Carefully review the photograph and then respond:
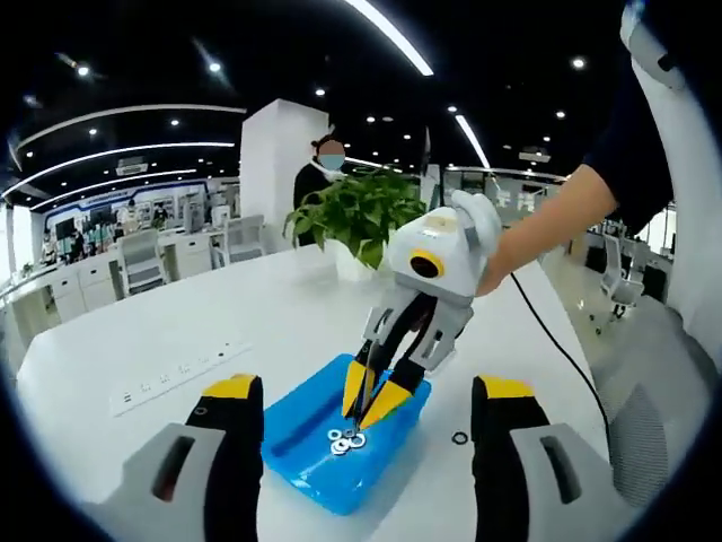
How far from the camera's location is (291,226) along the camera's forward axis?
62.6 centimetres

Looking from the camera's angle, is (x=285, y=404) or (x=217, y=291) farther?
(x=217, y=291)

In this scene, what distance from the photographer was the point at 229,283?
2.247 feet

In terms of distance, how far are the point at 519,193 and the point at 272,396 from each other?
6.16 metres

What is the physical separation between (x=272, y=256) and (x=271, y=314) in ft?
2.01

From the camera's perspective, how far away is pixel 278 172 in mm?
2899

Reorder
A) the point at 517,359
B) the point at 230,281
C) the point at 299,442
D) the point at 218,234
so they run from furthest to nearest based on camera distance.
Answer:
the point at 218,234 → the point at 230,281 → the point at 517,359 → the point at 299,442

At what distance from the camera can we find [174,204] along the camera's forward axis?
4.11 meters

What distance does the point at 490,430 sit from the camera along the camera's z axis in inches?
2.46

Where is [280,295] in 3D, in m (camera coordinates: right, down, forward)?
(-0.227, 0.063, 0.603)

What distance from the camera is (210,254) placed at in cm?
216.5

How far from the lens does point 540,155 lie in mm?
3981

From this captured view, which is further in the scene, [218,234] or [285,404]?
[218,234]

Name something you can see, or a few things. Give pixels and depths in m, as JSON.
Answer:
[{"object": "washers", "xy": [344, 444], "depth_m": 0.199}]

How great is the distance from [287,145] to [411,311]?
11.294 feet

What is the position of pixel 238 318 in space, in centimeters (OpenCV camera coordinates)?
(-28.1, 10.5, 46.6)

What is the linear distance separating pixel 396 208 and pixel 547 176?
19.532 feet

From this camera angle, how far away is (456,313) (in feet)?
0.61
